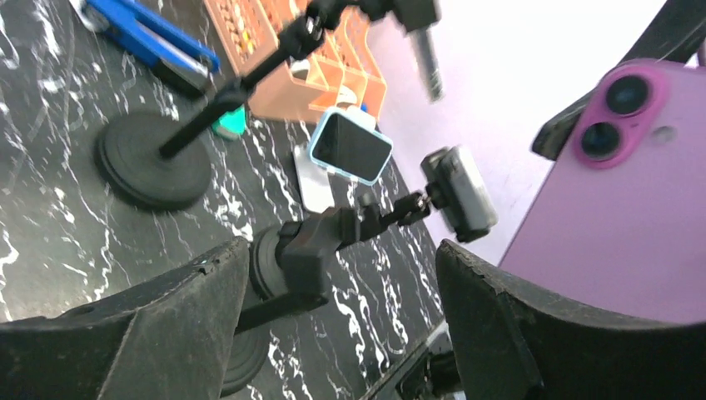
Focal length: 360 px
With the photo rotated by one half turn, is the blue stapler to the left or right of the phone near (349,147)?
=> right
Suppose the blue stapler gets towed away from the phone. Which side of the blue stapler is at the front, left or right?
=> left
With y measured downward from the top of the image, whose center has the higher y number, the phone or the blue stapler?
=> the phone
